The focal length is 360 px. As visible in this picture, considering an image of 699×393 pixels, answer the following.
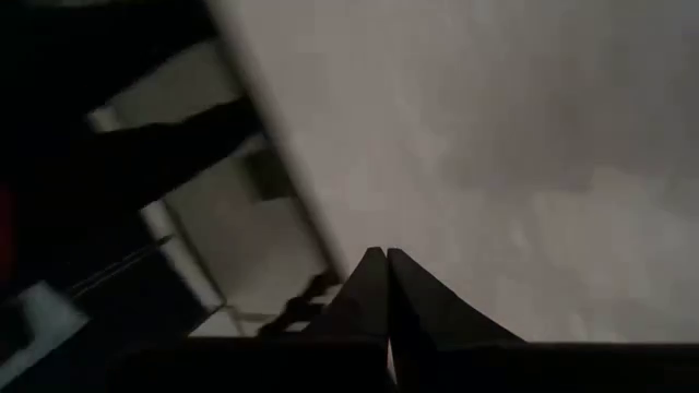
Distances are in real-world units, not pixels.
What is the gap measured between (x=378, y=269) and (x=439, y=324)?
0.026 meters

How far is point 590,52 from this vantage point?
0.098 m

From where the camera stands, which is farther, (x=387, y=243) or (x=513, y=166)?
(x=387, y=243)

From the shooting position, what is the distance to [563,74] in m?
0.104

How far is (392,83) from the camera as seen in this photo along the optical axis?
0.433 ft

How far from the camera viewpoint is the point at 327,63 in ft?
0.466

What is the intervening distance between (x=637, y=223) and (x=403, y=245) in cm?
8.7

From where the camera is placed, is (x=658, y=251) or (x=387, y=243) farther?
(x=387, y=243)

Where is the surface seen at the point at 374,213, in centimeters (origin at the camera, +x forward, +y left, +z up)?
(16.6, -1.1, -0.7)

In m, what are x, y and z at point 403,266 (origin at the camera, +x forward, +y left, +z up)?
(0.087, -0.013, -0.017)

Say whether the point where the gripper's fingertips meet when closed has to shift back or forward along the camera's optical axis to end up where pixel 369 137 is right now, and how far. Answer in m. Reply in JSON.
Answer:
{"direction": "forward", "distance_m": 0.039}

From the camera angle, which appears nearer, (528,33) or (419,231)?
(528,33)

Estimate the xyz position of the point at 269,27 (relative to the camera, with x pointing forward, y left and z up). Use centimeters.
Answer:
(14.7, 3.4, 7.1)

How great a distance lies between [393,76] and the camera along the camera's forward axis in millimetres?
131

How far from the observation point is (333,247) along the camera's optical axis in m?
0.193

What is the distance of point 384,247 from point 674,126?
11.4 centimetres

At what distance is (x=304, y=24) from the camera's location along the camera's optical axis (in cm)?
13.9

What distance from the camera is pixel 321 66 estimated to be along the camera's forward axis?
0.472 ft

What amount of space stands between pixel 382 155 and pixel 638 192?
87mm

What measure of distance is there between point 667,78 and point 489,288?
96 mm

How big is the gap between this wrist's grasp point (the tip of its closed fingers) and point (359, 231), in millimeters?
67

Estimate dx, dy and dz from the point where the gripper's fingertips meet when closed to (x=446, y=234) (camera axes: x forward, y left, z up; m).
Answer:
(0.042, -0.030, 0.003)

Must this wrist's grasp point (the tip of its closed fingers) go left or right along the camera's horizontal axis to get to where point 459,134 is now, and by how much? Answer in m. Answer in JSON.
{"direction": "right", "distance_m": 0.029}

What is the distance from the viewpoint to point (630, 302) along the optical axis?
4.89 inches

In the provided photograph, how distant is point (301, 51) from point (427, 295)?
4.49 inches
